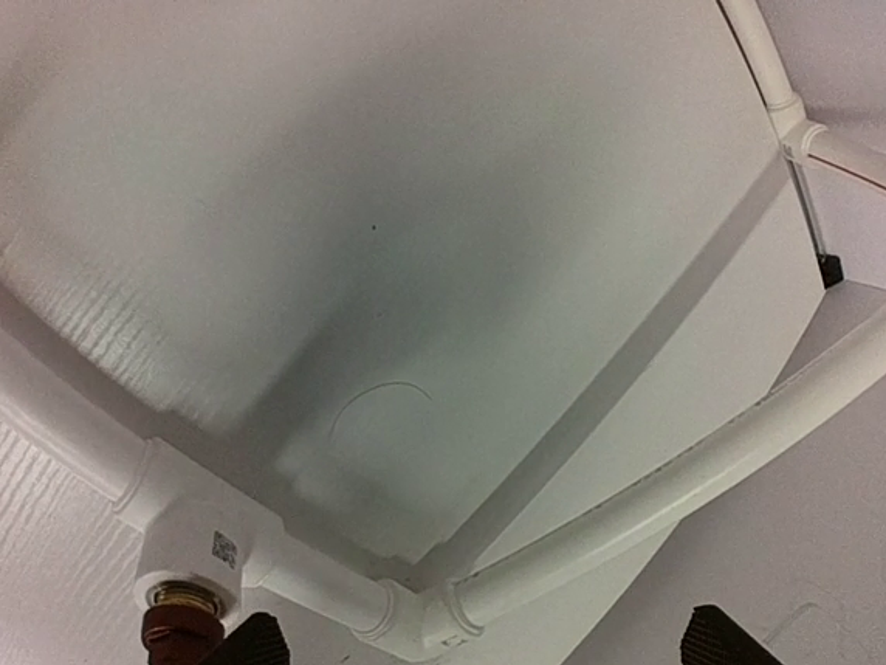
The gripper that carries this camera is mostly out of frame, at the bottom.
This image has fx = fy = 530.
Pointing the fingers straight at the pipe at (42, 406) calls for a shift of 5.8 inches to the left and 0.7 inches up.
Ignoring sideways offset, the pipe at (42, 406) is ahead of the fingertips along the gripper's pointing direction by 2.1 inches.
